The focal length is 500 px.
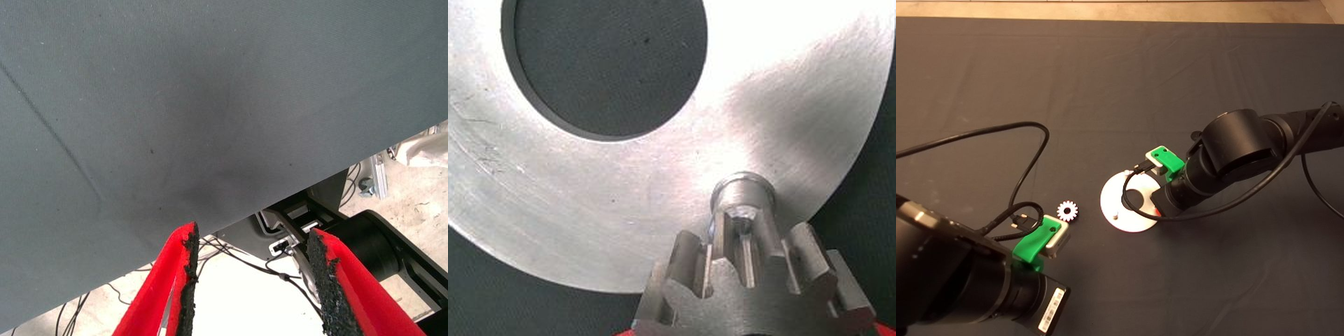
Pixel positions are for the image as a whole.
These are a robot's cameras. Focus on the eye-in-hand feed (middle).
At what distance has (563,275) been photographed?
0.456 ft

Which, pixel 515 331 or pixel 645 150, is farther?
pixel 515 331

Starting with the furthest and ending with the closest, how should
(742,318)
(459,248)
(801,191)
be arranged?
1. (459,248)
2. (801,191)
3. (742,318)

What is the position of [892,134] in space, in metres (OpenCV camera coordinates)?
(0.056, -0.008, 0.123)

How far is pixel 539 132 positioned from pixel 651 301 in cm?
6.7

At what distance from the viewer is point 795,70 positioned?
118 mm

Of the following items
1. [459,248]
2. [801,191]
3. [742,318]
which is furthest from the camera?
[459,248]

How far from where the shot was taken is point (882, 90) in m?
0.115

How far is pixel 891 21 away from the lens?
112 mm

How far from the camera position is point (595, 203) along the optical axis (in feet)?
0.434

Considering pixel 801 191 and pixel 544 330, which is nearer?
pixel 801 191

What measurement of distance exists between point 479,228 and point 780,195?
0.082m

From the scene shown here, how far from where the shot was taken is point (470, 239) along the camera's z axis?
0.141 meters

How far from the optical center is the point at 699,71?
0.127 meters

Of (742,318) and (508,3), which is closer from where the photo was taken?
(742,318)

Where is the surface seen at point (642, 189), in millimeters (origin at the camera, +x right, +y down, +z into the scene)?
(-7, 6, 130)

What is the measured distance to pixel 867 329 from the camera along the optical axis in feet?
0.234

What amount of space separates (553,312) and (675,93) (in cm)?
7.5

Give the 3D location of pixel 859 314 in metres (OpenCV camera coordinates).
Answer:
(0.028, 0.022, 0.071)

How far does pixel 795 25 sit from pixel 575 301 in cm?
9.7

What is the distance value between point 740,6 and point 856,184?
0.053 metres

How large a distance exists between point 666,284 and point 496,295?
95 mm

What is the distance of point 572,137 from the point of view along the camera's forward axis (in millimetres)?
130
